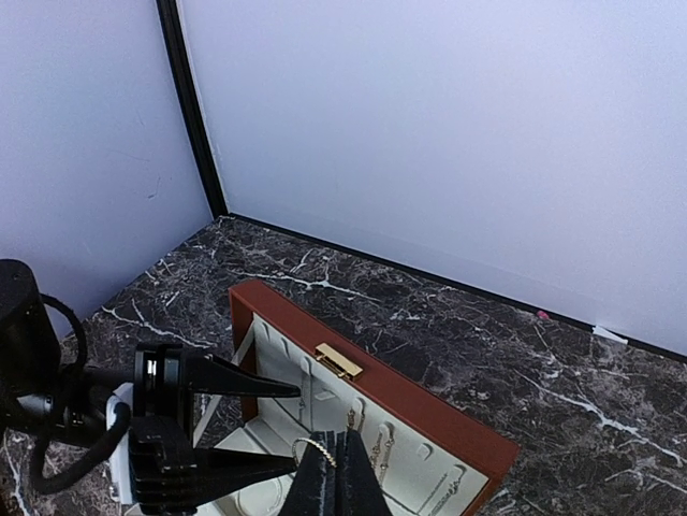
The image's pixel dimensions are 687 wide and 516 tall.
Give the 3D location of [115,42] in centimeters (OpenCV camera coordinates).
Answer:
(-41.4, -41.0, 53.0)

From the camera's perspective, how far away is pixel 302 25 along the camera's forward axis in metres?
0.48

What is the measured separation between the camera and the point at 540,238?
18.33 inches

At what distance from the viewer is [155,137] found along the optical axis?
2.235ft

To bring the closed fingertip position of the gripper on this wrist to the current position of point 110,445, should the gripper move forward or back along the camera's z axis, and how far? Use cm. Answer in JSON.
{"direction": "forward", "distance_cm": 1.9}

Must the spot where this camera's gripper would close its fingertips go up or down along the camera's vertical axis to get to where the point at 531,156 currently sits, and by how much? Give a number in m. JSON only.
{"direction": "up", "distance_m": 0.183}

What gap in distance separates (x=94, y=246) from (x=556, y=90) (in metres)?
0.81

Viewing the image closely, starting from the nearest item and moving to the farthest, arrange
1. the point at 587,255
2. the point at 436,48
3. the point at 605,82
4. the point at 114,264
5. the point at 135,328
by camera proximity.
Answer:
the point at 605,82 < the point at 436,48 < the point at 587,255 < the point at 135,328 < the point at 114,264

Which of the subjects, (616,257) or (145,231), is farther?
(145,231)

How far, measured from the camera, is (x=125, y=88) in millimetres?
586

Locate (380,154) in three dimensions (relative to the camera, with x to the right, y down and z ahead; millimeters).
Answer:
(72, -160, 546)

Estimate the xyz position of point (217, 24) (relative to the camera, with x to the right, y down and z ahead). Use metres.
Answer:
(-0.214, -0.432, 0.561)

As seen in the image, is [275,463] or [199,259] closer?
[275,463]

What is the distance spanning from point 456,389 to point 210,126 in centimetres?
69.1

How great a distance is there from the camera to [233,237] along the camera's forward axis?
2.464 ft

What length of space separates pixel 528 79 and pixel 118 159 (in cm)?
71.0

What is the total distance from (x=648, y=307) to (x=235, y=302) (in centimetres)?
56.3

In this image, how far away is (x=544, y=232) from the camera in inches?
18.00

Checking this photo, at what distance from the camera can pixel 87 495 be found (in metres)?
0.33

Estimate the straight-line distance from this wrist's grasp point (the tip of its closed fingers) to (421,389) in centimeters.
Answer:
11.8

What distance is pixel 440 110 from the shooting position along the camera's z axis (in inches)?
17.75

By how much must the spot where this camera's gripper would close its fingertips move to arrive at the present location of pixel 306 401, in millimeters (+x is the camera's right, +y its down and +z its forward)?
(-22, 63, 189)

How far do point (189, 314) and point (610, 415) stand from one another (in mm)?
645

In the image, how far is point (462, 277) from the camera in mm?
588

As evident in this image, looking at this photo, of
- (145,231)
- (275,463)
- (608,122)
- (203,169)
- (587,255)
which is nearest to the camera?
(275,463)

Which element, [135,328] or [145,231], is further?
[145,231]

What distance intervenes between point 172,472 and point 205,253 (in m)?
0.64
